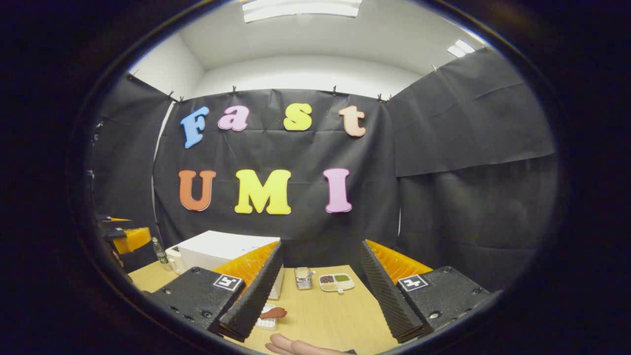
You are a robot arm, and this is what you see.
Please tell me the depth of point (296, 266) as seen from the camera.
about 861 millimetres

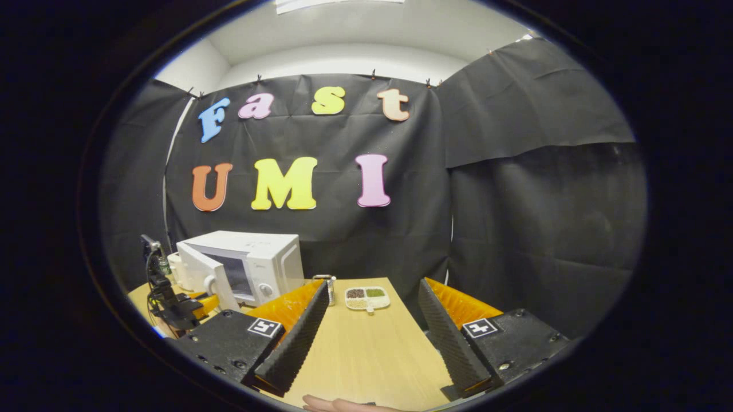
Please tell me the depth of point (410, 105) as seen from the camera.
about 923 millimetres

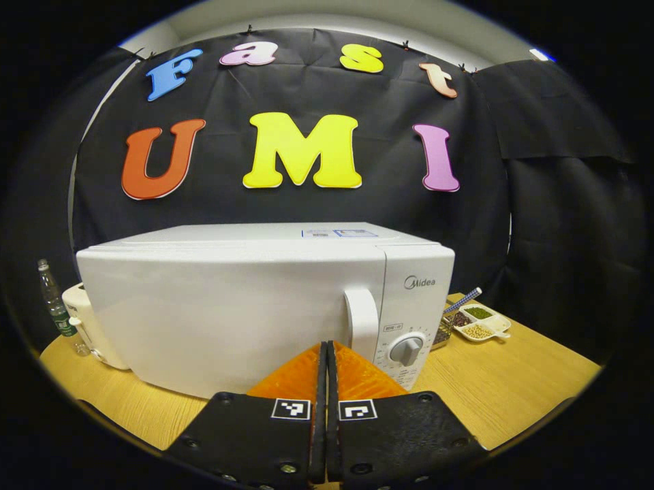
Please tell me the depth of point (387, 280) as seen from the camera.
about 156 millimetres

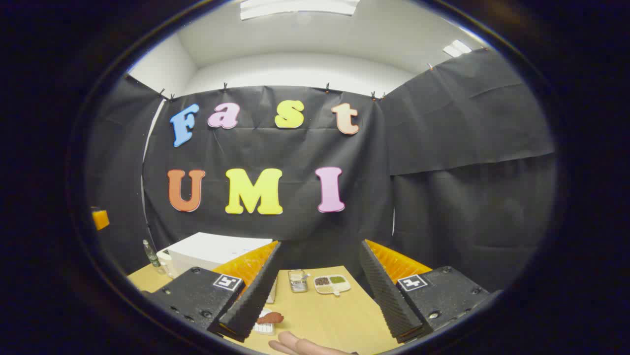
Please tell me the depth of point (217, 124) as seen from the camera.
about 847 millimetres

